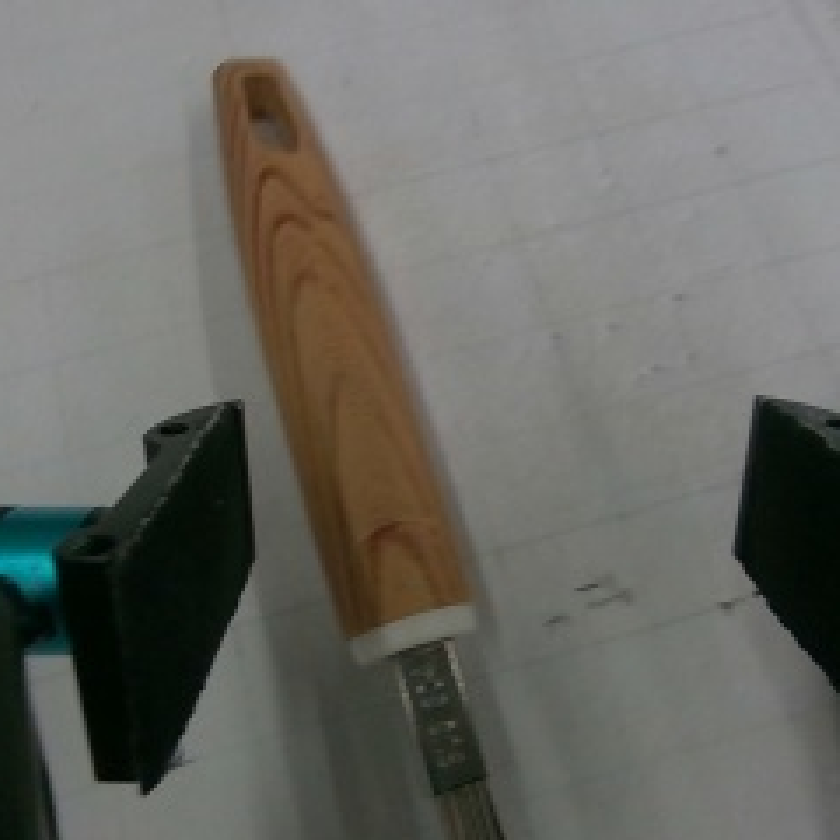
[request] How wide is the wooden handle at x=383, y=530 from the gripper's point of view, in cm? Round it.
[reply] About 2 centimeters, judging by the image.
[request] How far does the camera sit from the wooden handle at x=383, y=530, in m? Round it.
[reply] It's 0.11 meters away.
